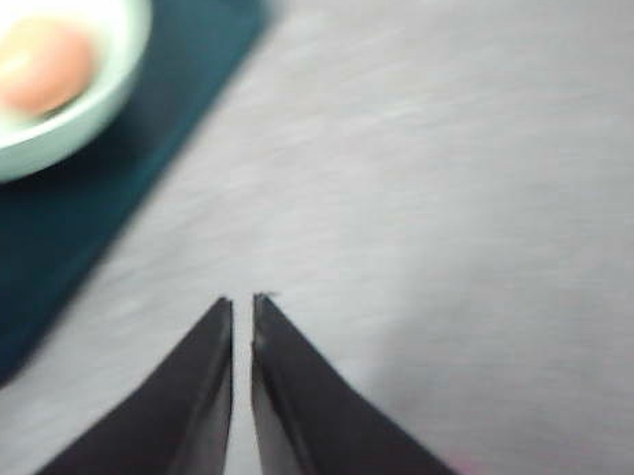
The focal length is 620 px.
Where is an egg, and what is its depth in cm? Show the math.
Position in the image: (43, 60)
Opposite edges: (41, 17), (41, 114)
Size in the image = 114 - 17 = 97 px
Physical size: about 4.6 cm
Distance from the camera = focal length * physical size / size in the image = 620 * 4.6 / 97 = 29.4 cm
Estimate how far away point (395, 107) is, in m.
0.333
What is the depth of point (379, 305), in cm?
27.0
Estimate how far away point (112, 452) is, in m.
0.072
